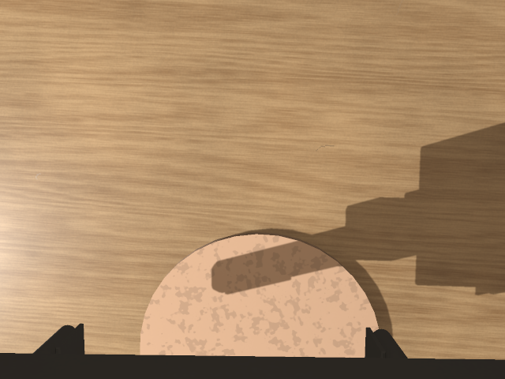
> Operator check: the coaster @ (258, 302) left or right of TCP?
right
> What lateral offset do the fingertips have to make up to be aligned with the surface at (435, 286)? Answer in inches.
3.4 inches right
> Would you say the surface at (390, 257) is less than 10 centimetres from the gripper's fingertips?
yes
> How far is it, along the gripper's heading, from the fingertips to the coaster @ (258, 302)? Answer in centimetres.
3.0 centimetres
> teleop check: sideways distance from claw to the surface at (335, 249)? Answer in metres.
0.044 metres right
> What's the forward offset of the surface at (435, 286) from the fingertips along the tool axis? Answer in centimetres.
3.2 centimetres
